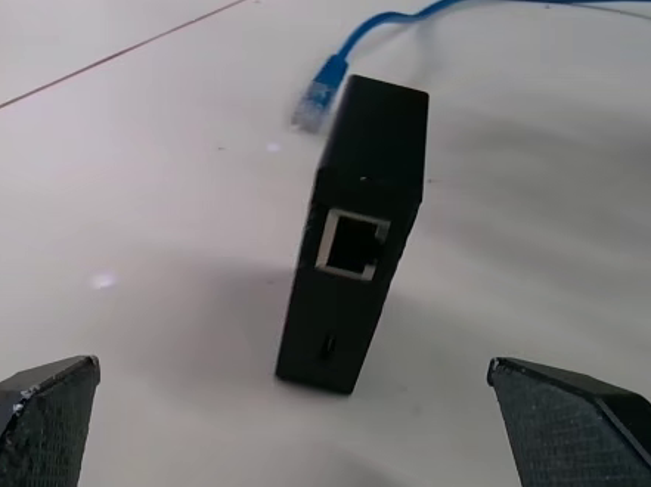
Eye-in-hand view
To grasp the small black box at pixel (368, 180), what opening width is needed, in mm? Approx. 20 mm
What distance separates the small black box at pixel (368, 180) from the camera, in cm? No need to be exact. Approx. 11 cm
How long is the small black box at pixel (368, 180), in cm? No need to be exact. Approx. 7 cm
